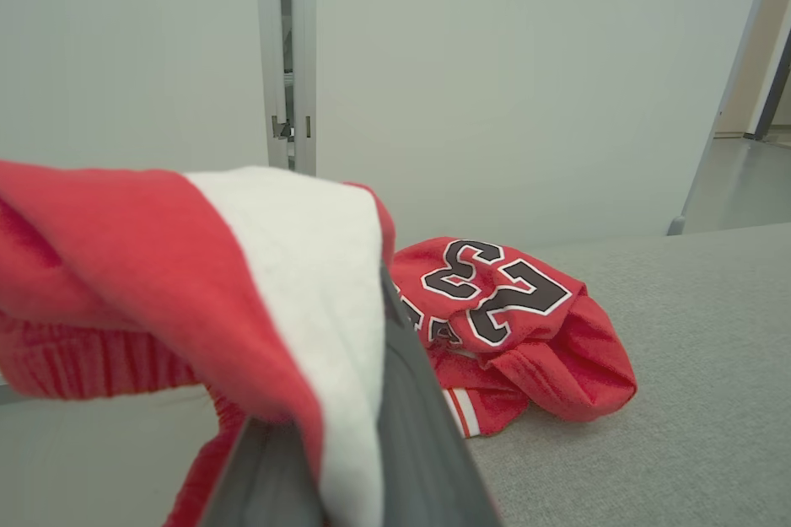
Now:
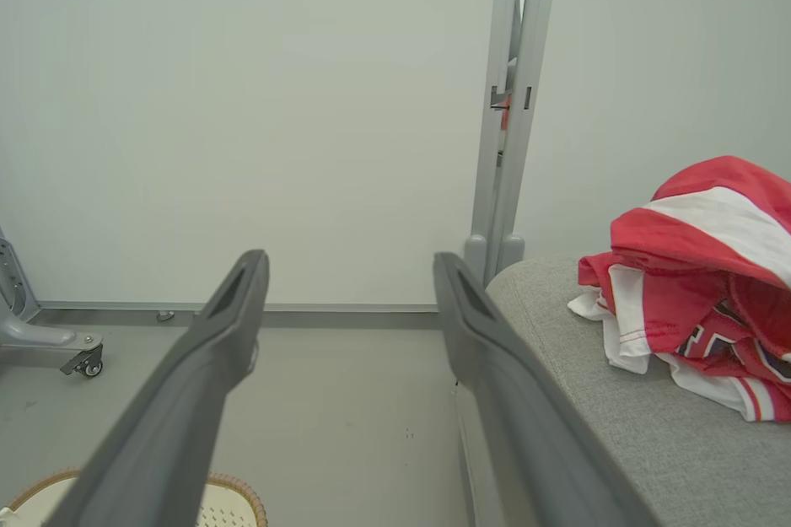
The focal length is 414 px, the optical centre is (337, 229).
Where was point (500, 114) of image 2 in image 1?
[284, 142]
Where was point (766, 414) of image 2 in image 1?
[473, 428]
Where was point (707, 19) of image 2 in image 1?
[450, 55]
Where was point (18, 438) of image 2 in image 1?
out of view
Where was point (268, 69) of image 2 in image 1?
[12, 97]
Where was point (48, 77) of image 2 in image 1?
out of view
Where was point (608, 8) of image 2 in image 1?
[368, 43]
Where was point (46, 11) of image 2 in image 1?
out of view
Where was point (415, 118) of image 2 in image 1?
[198, 148]
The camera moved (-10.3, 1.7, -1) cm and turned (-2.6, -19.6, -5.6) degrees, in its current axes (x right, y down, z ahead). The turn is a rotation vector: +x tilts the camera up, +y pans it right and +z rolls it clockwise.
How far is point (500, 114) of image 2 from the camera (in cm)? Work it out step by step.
In image 1: (284, 142)
Lens distortion: small
Corrected for the turn = (284, 142) rotated by (2.6, 19.6, 5.6) degrees = (437, 122)
Shift in x = 437 - 500 = -63 px
Pixels from centre = 437 - 337 = 100 px
Depth = (focal length · move right - pixels from centre · move ahead) / shift = (414 · (-10.3) - 100 · (-1)) / (-63) = (-4264.2 - (-100)) / (-63) = -4164.2 / (-63) = 66.1 cm
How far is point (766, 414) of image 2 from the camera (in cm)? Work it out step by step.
In image 1: (473, 428)
Lens distortion: too large to triangulate
Depth by eye ≈ 24.2 cm
